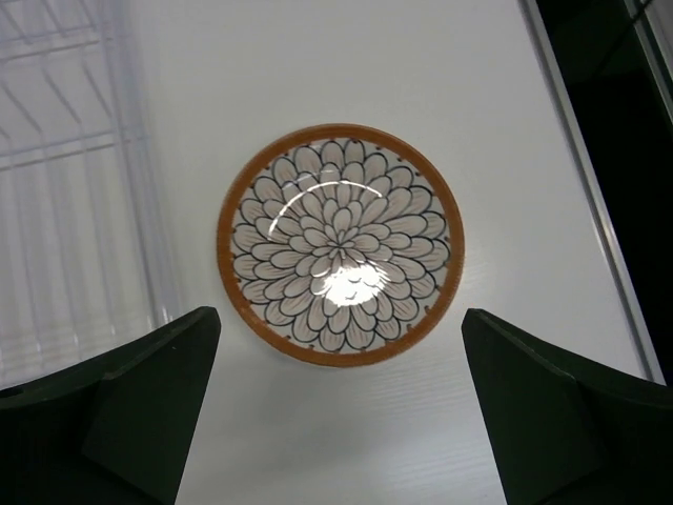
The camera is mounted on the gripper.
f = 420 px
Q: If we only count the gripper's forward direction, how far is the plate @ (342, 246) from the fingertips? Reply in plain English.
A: About 16.6 cm along the axis.
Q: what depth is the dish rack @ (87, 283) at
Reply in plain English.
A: Its depth is about 35.6 cm.
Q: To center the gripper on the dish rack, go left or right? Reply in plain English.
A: The dish rack? left.
